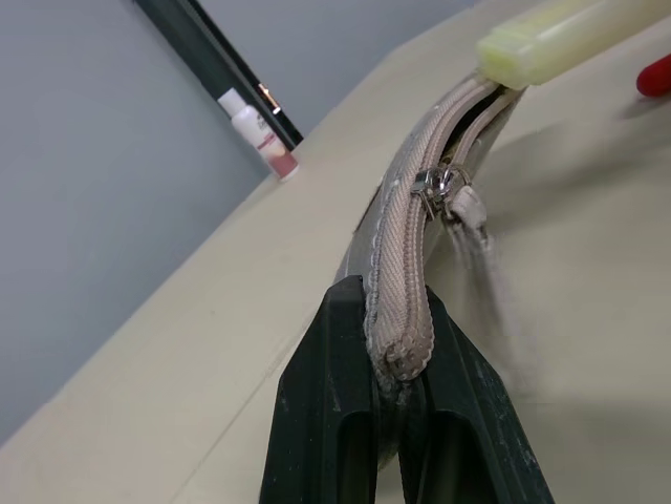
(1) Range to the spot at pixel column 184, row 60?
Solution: The camera is 78.0 cm from the spot at pixel column 184, row 60.
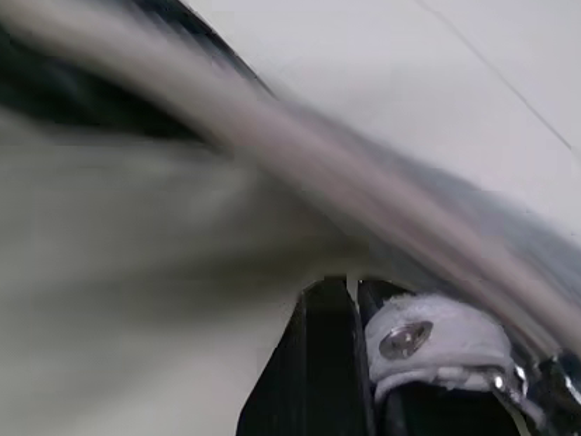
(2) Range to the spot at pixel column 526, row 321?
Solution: The camera is 7.4 cm from the spot at pixel column 526, row 321.
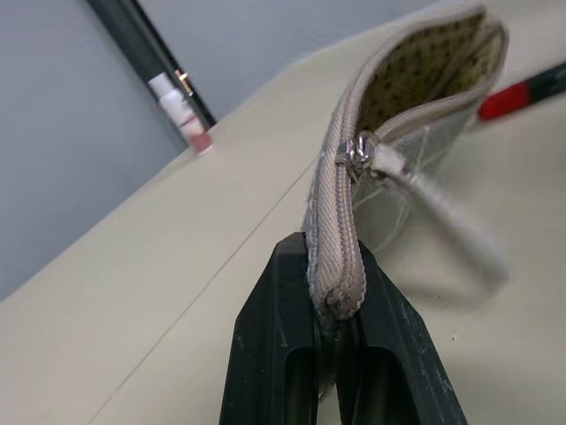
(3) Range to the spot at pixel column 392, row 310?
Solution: The camera is 6.2 cm from the spot at pixel column 392, row 310.
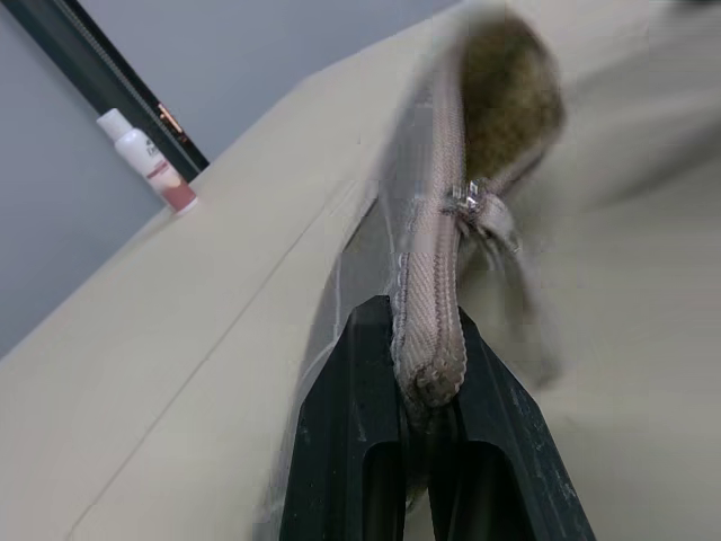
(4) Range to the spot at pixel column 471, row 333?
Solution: The camera is 7.1 cm from the spot at pixel column 471, row 333.
